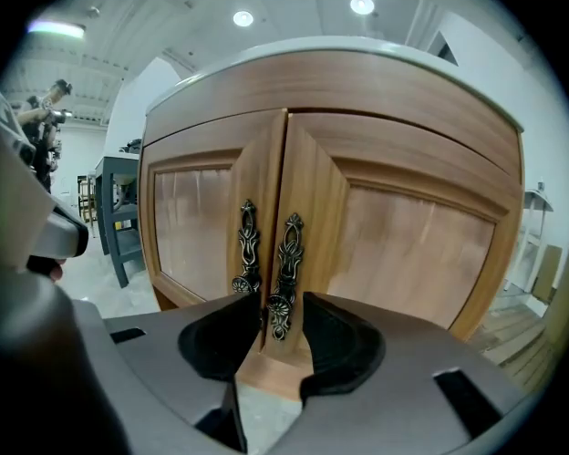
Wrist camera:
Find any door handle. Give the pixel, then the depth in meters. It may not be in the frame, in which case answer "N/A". (x=282, y=276), 0.11 m
